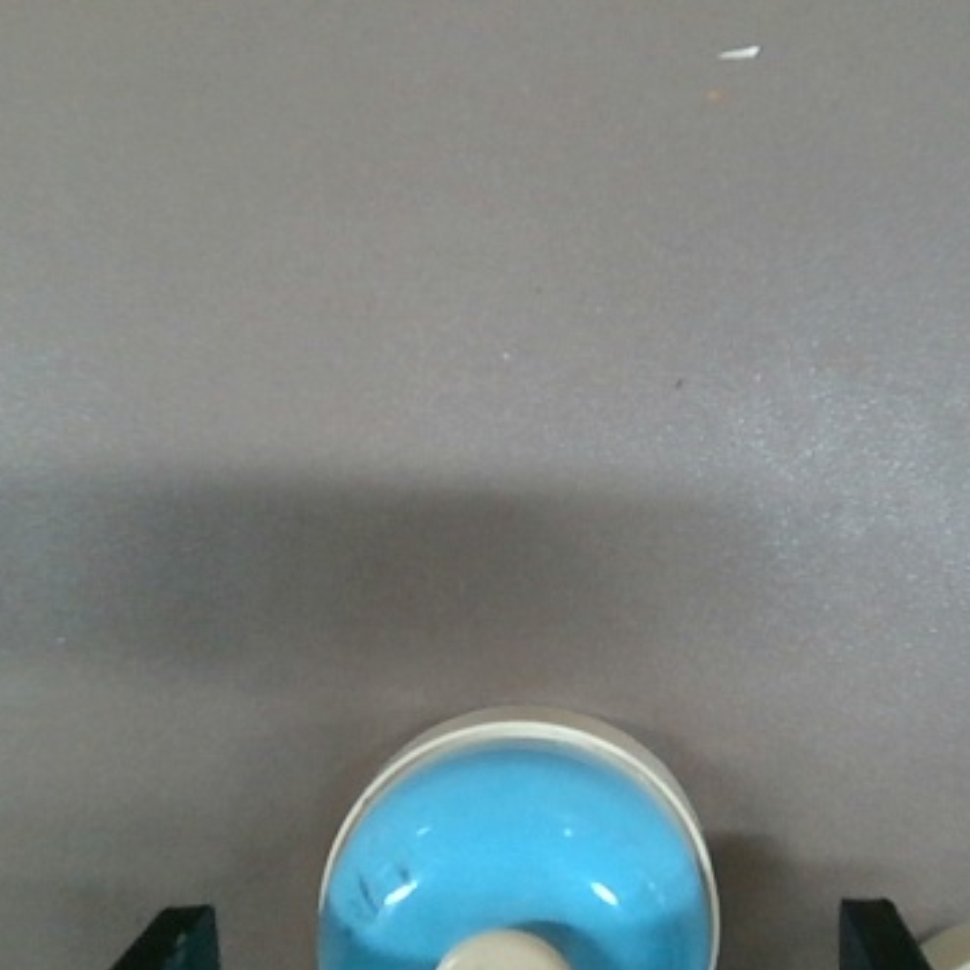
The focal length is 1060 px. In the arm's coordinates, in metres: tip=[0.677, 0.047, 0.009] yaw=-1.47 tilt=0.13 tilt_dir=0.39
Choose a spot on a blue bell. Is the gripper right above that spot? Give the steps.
Blue bell: pixel (516, 963)
Spot straight below the gripper: (528, 922)
Error right in the picture ≈ 0.002 m
Error up in the picture ≈ 0.006 m, ignoring height (the point only appears below the landing spot because of the viewpoint)
Picture right, in the arm's axes = (cos(yaw), sin(yaw)) = (cos(-1.47), sin(-1.47)) = (0.101, -0.995)
Picture up, in the arm's axes = (-sin(yaw), cos(yaw)) = (0.995, 0.101)
Move = error right * picture right + error up * picture up = 0.002 * (0.101, -0.995) + 0.006 * (0.995, 0.101) = (0.006, -0.001) m
Target = tip + move = (0.677, 0.047) + (0.006, -0.001) = (0.683, 0.046) m
Length of the move = sqrt(0.006^2 + (-0.001)^2) = 0.006 m
Lined up (within 0.02 m)? 0.006 < 0.02, so yes
